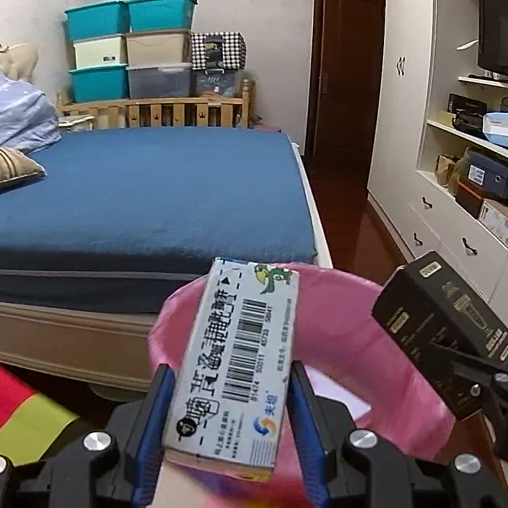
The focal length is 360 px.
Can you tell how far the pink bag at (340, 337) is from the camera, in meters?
0.359 meters.
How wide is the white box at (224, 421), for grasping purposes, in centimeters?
3.3 centimeters.
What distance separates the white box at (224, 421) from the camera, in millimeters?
96 millimeters.
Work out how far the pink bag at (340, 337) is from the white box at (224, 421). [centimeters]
28.7 centimeters.
